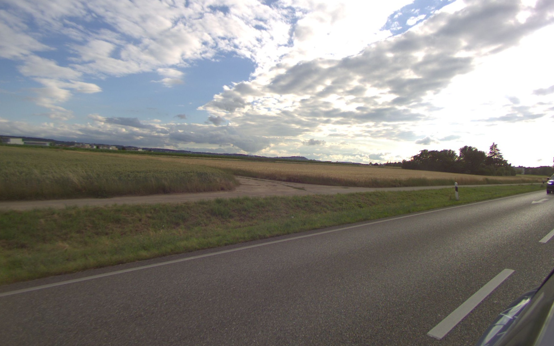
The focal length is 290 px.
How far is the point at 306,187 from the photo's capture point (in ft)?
66.4

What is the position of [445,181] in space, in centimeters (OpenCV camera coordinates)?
(2033, 99, 3535)

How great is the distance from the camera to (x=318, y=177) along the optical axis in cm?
2554

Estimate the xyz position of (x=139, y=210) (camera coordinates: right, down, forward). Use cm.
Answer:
(-421, 112, 892)

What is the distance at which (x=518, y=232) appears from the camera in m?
7.50

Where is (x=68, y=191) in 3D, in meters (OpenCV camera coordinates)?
(-7.85, 0.66, 10.96)

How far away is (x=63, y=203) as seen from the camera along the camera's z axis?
982 cm

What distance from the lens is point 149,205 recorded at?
960 cm

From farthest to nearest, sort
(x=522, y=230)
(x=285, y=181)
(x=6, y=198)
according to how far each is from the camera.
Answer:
1. (x=285, y=181)
2. (x=6, y=198)
3. (x=522, y=230)

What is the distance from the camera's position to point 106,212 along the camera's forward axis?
27.4 ft

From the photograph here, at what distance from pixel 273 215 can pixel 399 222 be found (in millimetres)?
4368

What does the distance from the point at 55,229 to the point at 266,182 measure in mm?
15959

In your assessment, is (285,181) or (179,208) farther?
(285,181)

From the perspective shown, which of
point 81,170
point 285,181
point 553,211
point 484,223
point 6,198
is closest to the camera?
point 484,223

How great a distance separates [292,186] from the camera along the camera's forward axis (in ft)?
67.3

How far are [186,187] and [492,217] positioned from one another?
1245cm

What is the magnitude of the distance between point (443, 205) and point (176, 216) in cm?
1130

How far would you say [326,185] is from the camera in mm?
23078

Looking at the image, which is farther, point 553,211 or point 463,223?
point 553,211

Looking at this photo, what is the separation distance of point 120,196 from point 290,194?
8001 millimetres

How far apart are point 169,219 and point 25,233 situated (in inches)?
132

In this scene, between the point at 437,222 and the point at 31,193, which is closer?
the point at 437,222

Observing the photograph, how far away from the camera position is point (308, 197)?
1406 cm
